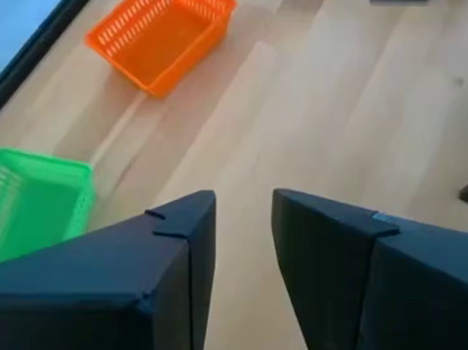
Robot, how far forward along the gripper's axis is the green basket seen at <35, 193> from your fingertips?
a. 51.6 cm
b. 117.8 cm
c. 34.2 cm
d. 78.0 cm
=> c
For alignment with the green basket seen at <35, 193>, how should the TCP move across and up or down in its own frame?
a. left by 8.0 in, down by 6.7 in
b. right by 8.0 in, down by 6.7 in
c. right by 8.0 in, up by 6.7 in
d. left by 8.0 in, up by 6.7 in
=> a
